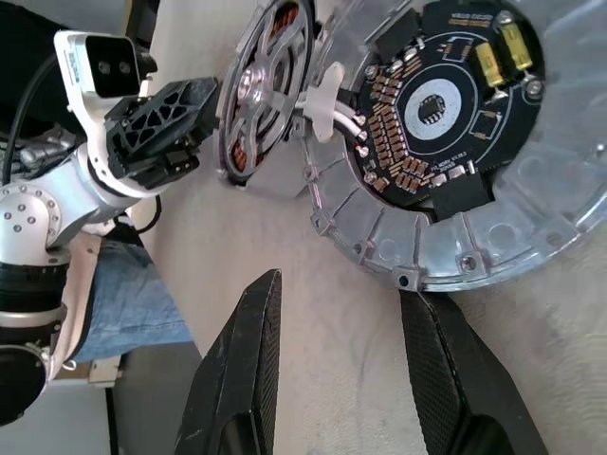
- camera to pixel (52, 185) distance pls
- 10.3 in
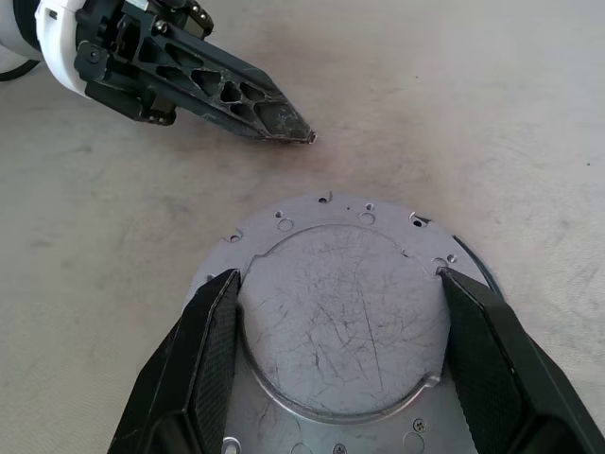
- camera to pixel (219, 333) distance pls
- 3.2 in
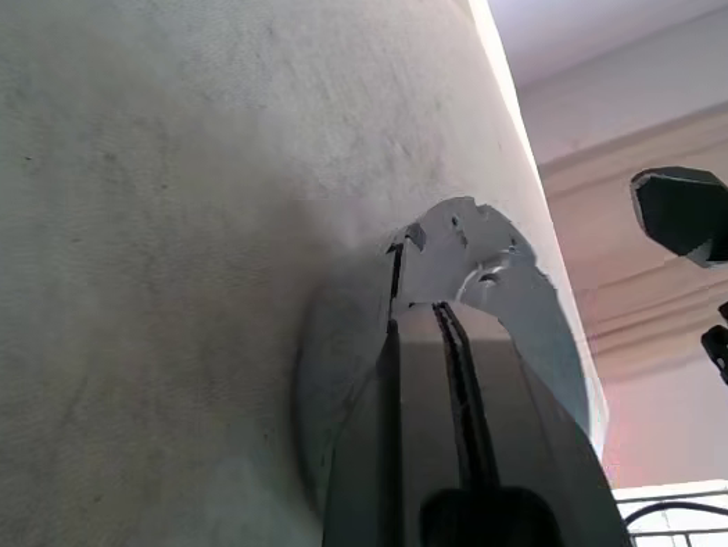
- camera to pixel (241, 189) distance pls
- 4.6 in
